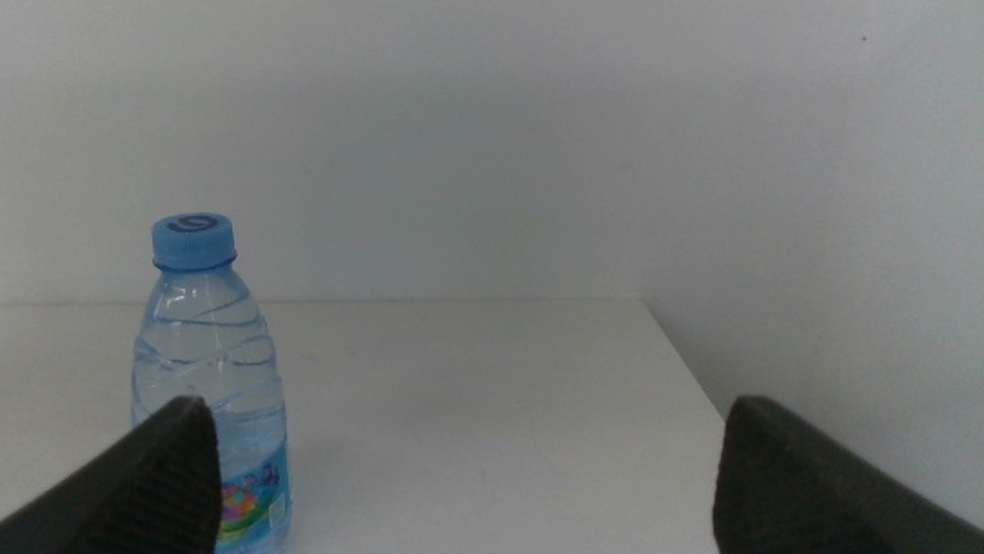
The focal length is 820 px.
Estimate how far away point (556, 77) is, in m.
0.594
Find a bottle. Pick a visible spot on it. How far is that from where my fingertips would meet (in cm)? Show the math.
Where the fingertips would meet: at (465, 465), depth ≈ 11.9 cm
Bottle: at (206, 356), depth ≈ 32.4 cm
Ahead = object depth - fingertip depth = 32.4 - 11.9 = 20.5 cm
Right of the fingertips ≈ -9.0 cm
Down from the fingertips ≈ 1.3 cm
Distance = √(ahead² + right² + down²) = √(20.5² + (-9.0)² + 1.3²) = 22.4 cm
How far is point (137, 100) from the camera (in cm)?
58.7
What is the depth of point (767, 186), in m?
0.631
